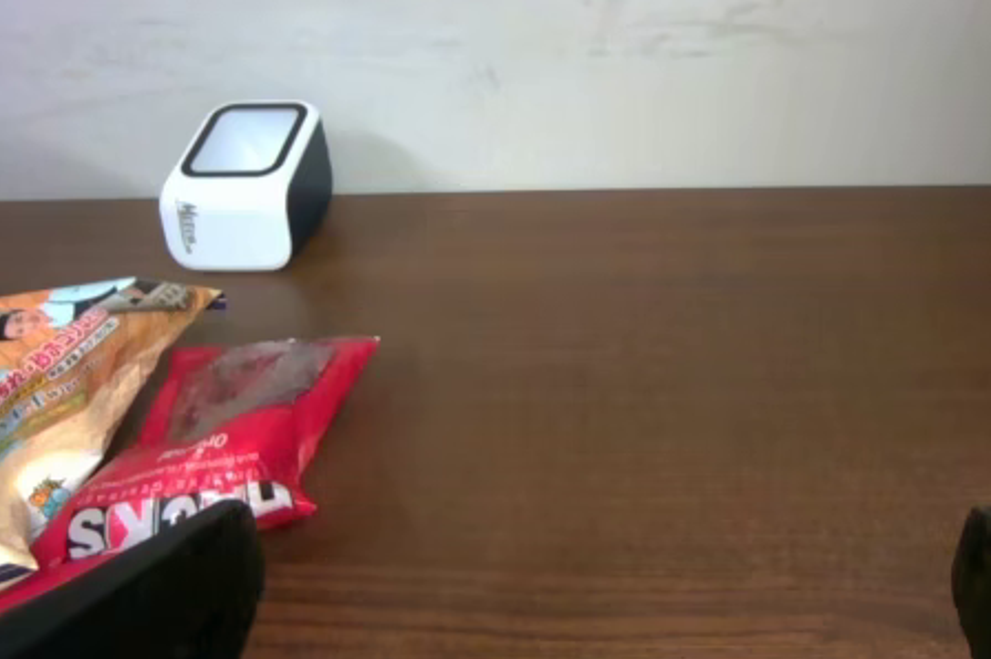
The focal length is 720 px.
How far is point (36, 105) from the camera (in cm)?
59.1
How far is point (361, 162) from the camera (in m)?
0.618
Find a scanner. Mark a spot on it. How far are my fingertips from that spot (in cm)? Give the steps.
Where the fingertips would meet: at (602, 541), depth ≈ 9.5 cm
Scanner: at (242, 182), depth ≈ 48.9 cm
Forward = object depth - fingertip depth = 48.9 - 9.5 = 39.4 cm
Right of the fingertips ≈ -24.7 cm
Down from the fingertips ≈ -10.0 cm
Distance = √(forward² + right² + down²) = √(39.4² + (-24.7)² + (-10.0)²) = 47.6 cm
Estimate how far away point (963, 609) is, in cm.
9.3
